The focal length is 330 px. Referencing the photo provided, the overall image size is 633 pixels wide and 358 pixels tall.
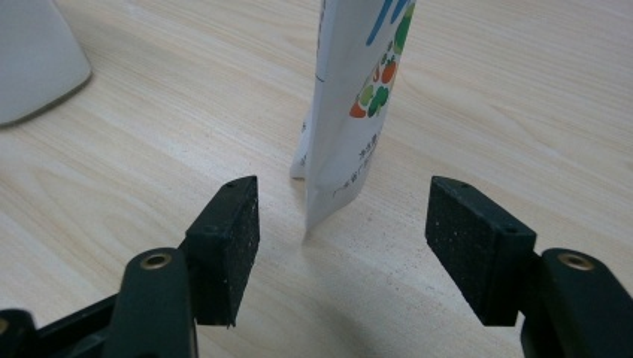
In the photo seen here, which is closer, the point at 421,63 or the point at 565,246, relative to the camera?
the point at 565,246

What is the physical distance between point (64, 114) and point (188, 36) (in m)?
0.101

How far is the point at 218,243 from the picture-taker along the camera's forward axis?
2.65 inches

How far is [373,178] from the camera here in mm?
180

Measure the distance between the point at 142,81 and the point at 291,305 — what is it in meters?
0.171

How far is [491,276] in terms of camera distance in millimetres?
72

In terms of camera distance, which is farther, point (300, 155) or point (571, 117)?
point (571, 117)

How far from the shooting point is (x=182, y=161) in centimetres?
17.5

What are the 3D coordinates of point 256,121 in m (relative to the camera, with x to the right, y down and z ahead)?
(-0.036, -0.035, 0.197)

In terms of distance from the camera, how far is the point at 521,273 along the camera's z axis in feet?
0.232

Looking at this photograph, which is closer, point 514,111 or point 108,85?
point 108,85

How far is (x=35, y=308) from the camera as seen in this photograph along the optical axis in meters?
0.128

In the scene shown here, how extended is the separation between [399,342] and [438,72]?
193mm

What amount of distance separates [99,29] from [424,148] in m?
0.247

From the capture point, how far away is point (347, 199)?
0.163 meters

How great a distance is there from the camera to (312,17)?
27.2cm

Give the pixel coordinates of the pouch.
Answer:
[351, 105]

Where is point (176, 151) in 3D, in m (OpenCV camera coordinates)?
(-0.077, -0.015, 0.179)
